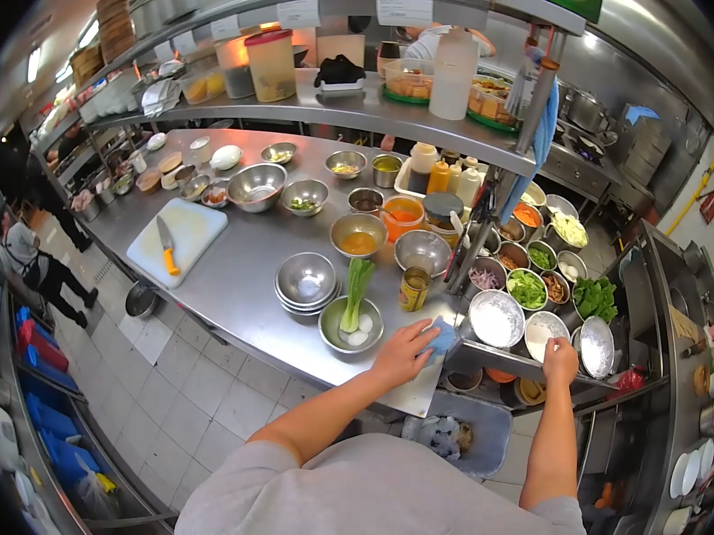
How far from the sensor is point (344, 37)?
50.1 cm

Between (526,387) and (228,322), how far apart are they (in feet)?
3.174

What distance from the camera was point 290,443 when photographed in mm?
342

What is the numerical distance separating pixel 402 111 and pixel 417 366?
0.509m

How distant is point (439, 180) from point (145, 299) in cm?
224.8

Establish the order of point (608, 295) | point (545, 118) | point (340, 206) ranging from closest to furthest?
1. point (545, 118)
2. point (608, 295)
3. point (340, 206)

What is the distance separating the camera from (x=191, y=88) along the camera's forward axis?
559mm

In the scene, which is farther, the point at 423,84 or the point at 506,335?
the point at 506,335

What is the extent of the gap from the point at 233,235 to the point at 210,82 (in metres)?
0.545

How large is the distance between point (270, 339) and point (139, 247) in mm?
751

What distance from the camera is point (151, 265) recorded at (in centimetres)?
81.3

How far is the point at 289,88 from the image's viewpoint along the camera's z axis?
19.49 inches

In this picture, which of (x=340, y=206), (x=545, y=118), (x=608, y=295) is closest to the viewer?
(x=545, y=118)

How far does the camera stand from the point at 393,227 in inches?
34.14

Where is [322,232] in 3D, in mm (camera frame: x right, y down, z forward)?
(-115, -119, 922)

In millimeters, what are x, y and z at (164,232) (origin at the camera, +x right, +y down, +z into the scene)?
(-767, -142, 893)

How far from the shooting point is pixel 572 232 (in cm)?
76.7

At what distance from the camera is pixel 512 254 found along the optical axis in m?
0.818

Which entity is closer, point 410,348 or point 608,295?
point 410,348

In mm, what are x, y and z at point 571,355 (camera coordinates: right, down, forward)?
(471, 194, 448)

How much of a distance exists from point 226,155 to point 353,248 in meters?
0.867

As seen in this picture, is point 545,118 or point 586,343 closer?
point 545,118

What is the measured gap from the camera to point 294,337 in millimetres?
700
